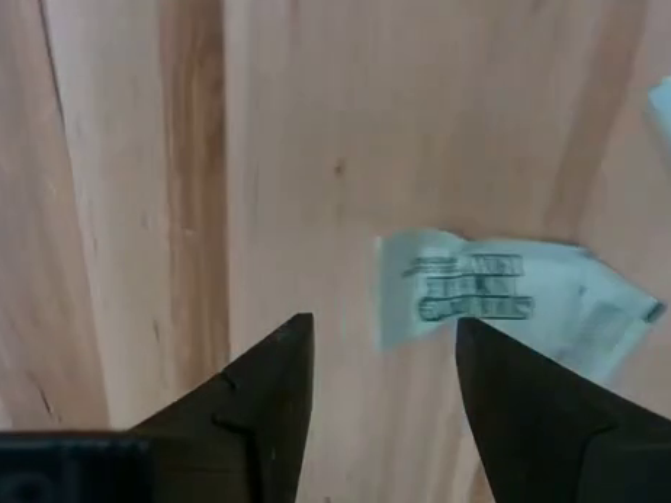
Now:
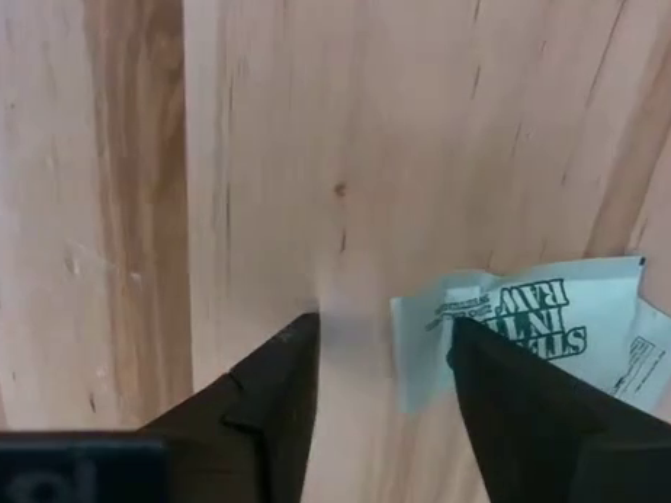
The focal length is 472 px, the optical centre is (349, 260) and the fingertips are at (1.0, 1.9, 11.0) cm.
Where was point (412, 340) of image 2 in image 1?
[390, 282]
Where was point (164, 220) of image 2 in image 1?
[210, 191]
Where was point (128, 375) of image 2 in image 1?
[181, 308]
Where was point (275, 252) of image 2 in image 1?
[289, 216]
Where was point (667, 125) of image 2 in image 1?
[609, 122]
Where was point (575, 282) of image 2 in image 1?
[529, 260]
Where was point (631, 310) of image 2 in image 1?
[572, 289]
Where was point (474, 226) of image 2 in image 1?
[443, 195]
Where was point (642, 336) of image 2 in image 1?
[604, 301]
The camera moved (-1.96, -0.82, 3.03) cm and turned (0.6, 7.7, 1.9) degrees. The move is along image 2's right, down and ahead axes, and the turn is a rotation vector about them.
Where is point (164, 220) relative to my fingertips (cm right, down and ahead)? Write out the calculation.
Same point in image 1: (210, 191)
Lens distortion: small
With the camera's turn undone = (210, 191) rotated by (-0.6, -7.7, -1.9) degrees = (136, 199)
Parallax in x = 136 - 164 = -28 px
Pixels from centre = 136 - 349 = -213 px
Depth = (focal length · move right - pixels from centre · move ahead) / parallax = (472 · (-1.96) - (-213) · 3.03) / (-28) = (-925.12 - (-645.39)) / (-28) = -279.73 / (-28) = 10.0 cm
Right of the camera = (x - centre x) · depth / focal length = (164 - 349) · 10.0 / 472 = -3.9 cm
Down from the camera = (y - centre y) · depth / focal length = (220 - 260) · 10.0 / 472 = -0.8 cm
Offset = (right, down, depth) - fingertips = (-3.9, -0.8, 10.0) - (1.0, 1.9, 11.0) = (-4.9, -2.7, -1.0) cm
Is that point where the fingertips would close? no
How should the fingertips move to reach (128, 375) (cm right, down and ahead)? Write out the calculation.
Same point in image 1: (181, 308)
Lens distortion: small
With the camera's turn undone = (181, 308) rotated by (-0.6, -7.7, -1.9) degrees = (107, 323)
Parallax in y = 323 - 375 = -52 px
Pixels from centre = 323 - 260 = 63 px
Depth = (focal length · move down - pixels from centre · move ahead) / parallax = (472 · (-0.82) - 63 · 3.03) / (-52) = (-387.04 - 190.89) / (-52) = -577.93 / (-52) = 11.1 cm
Right of the camera = (x - centre x) · depth / focal length = (128 - 349) · 11.1 / 472 = -5.2 cm
Down from the camera = (y - centre y) · depth / focal length = (375 - 260) · 11.1 / 472 = 2.7 cm
Offset = (right, down, depth) - fingertips = (-5.2, 2.7, 11.1) - (1.0, 1.9, 11.0) = (-6.2, 0.8, 0.1) cm
Is that point where the fingertips would close? no
